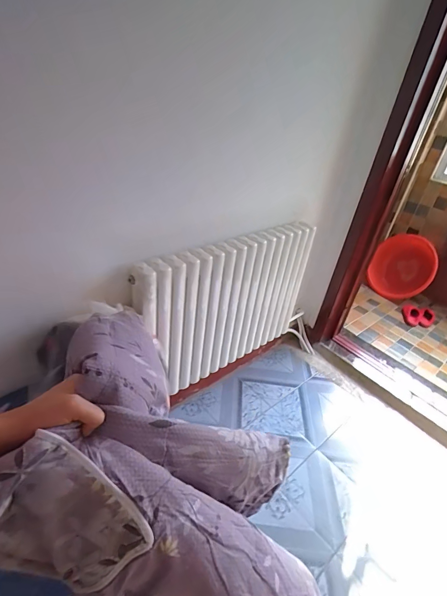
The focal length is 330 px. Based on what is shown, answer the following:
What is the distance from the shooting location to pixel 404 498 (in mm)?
1484

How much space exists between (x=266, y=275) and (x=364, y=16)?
102.0 centimetres

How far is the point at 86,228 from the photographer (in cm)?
124.7

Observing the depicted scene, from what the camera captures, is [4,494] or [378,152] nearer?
[4,494]

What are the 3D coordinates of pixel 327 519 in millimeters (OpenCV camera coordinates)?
(438, 929, 1377)

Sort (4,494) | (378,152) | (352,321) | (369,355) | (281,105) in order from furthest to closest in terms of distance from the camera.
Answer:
(352,321) → (369,355) → (378,152) → (281,105) → (4,494)

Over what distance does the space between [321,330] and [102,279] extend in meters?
1.553

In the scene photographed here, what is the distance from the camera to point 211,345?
1.505 m

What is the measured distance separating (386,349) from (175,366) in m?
1.626

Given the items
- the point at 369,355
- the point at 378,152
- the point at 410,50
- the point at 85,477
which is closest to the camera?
the point at 85,477

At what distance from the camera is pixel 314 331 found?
7.218 ft

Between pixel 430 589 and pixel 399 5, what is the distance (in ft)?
7.078

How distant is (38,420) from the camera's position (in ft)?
1.085

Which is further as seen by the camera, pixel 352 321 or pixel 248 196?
pixel 352 321

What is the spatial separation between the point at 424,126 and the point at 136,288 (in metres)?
1.479

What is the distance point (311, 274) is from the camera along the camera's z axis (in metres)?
2.118

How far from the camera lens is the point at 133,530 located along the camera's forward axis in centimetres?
32.7

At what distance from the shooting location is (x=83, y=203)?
3.583 feet

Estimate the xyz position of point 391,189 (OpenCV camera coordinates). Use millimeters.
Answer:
(862, -554, 1679)

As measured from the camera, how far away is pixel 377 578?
1222mm

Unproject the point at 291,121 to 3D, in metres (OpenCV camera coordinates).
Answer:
(0.258, -0.674, 1.250)

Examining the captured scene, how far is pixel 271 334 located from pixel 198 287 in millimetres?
705

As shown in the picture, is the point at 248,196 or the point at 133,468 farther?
the point at 248,196
